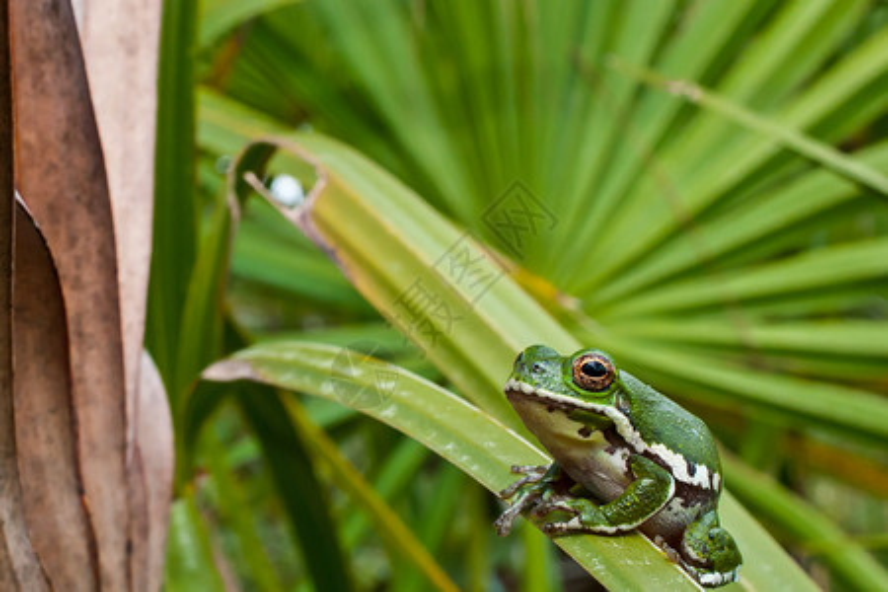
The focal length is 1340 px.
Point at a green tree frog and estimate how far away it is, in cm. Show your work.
Pixel: (618, 460)
Endpoints: (514, 371), (739, 565)
Apparent size = √((739 - 514)² + (565 - 371)²) = 297 px
Real size ≈ 4.6 cm
Depth = focal length · real size / apparent size = 1340 · 4.6 / 297 = 20.8 cm
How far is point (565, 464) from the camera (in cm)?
21.0
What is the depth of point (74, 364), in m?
0.199
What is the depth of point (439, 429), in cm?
19.2
